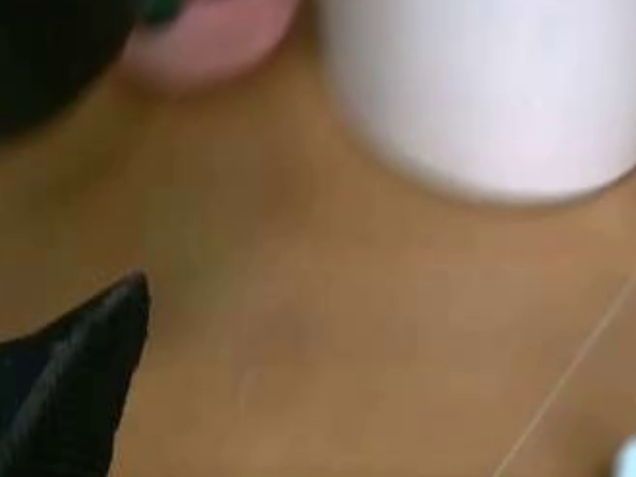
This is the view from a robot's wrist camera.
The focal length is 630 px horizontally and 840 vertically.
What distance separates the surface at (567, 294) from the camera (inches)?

18.3 inches

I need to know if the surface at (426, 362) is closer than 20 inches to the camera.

Yes

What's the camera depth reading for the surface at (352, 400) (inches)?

16.4 inches

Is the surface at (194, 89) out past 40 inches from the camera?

No

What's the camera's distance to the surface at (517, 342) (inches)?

17.4 inches

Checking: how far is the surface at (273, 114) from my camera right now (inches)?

23.1 inches

